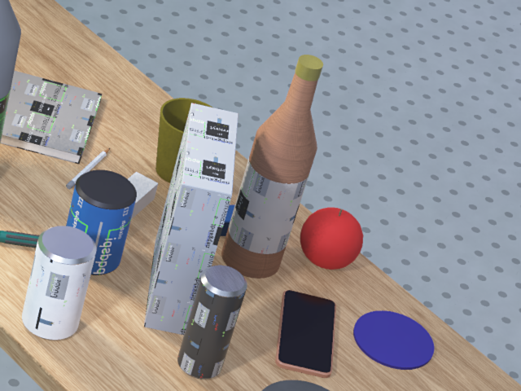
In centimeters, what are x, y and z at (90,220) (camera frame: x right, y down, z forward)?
(-20.0, 2.9, 207.7)

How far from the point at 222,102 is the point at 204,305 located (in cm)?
206.0

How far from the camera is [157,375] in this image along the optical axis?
201.7 centimetres

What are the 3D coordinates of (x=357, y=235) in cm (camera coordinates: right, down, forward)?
(12.2, 5.1, 221.8)

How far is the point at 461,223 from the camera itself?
151.34 inches

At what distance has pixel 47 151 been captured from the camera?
229.6 centimetres

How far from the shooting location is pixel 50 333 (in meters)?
2.01

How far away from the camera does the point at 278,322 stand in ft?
7.03

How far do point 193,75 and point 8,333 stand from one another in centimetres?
209.3

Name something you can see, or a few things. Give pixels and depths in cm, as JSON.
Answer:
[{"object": "phone", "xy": [306, 334], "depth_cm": 212.5}, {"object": "pencil", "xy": [88, 168], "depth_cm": 228.6}]

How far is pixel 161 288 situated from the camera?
2042 millimetres

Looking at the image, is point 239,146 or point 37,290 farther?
point 239,146

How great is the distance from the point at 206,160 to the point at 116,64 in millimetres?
551

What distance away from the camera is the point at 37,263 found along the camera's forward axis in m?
1.97

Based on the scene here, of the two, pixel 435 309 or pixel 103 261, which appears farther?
pixel 435 309

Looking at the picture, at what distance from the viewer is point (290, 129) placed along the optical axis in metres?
2.08

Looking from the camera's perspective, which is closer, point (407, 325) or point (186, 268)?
point (186, 268)

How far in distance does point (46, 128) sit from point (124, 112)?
14.0 cm
